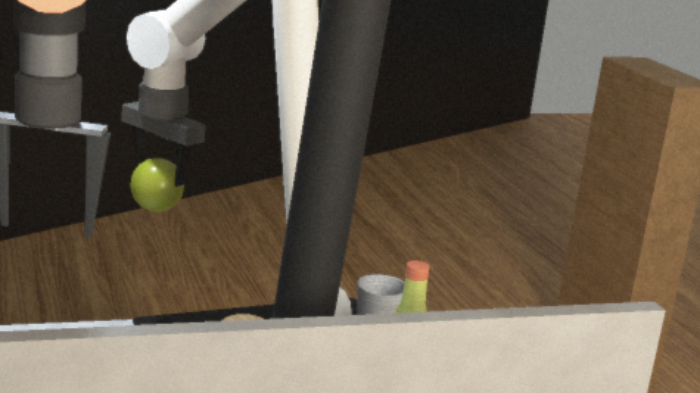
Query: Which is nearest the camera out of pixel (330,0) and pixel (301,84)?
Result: pixel (330,0)
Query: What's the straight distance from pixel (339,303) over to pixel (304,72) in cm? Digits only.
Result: 34
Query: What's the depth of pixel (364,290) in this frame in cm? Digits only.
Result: 165
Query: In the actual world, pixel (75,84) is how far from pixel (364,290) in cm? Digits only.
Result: 69
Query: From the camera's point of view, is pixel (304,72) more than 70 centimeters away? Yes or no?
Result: yes
